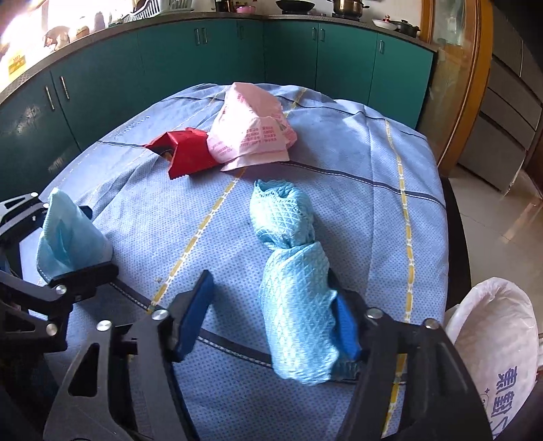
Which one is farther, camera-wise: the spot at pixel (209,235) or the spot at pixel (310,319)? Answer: I'd go with the spot at pixel (209,235).
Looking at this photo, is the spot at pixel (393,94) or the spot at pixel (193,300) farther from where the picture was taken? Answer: The spot at pixel (393,94) is the more distant one.
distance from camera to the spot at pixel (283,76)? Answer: Maybe 137.1cm.
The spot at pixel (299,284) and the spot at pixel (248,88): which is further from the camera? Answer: The spot at pixel (248,88) sits farther back.
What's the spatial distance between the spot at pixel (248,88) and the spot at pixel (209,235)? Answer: About 16.8cm.
